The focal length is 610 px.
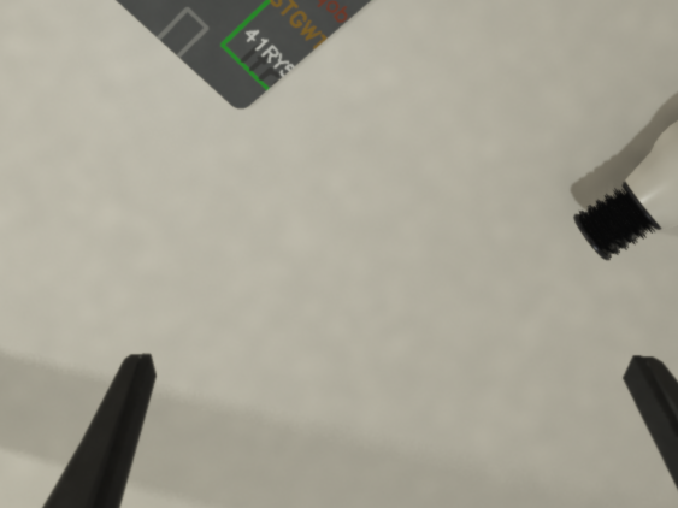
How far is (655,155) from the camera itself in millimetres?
164

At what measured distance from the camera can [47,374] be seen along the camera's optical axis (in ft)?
0.768

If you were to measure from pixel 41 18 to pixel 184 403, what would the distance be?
16.1 cm

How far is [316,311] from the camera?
0.217m

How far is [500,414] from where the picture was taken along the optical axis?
0.875 feet

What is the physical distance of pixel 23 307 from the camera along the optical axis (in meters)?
0.208

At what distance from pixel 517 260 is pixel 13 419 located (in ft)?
0.702

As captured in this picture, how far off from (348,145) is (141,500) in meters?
0.230

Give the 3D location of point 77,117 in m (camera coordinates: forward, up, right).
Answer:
(0.160, 0.037, -0.070)

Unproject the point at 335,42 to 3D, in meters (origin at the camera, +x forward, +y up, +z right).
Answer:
(0.151, 0.053, -0.001)

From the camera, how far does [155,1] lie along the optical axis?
0.141 meters

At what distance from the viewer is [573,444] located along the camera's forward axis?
0.286m

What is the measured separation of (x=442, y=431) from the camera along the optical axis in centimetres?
27.4

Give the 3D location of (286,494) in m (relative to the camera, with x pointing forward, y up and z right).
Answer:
(0.307, -0.121, -0.027)

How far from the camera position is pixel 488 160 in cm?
17.7
